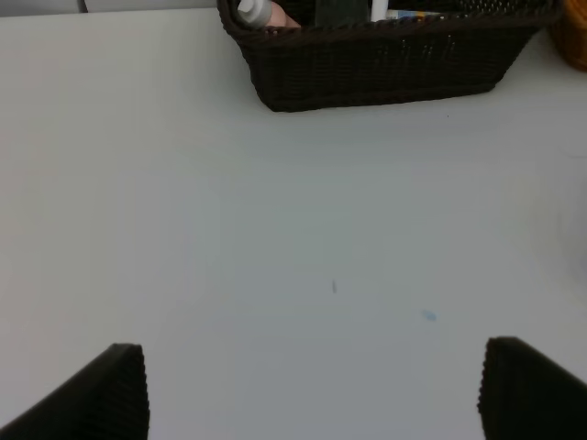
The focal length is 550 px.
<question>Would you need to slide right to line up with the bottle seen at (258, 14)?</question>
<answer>Nope.</answer>
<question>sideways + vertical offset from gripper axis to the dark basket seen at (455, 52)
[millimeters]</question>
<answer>Right by 127 millimeters and up by 24 millimeters.</answer>
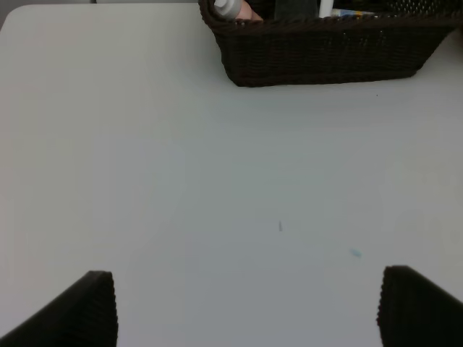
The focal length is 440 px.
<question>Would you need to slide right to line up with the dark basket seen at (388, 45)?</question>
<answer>Yep.</answer>
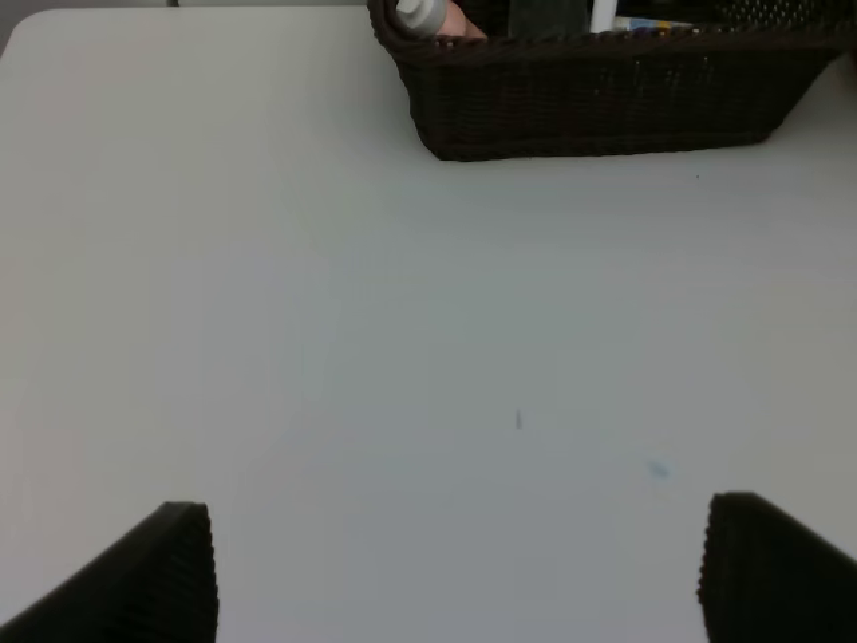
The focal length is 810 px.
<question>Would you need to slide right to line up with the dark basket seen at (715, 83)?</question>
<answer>Yep.</answer>
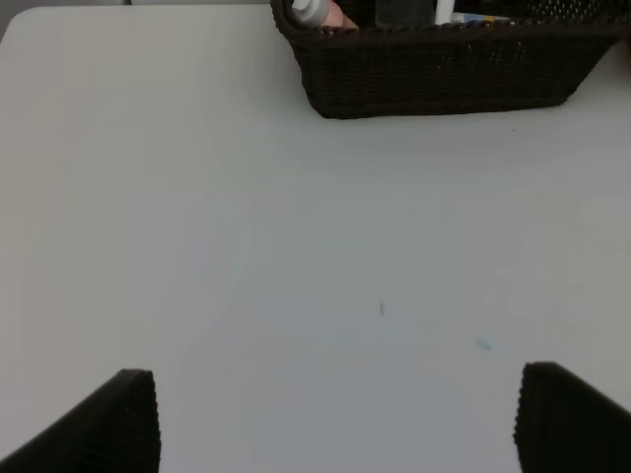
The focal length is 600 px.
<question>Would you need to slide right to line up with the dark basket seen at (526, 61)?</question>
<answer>Yep.</answer>
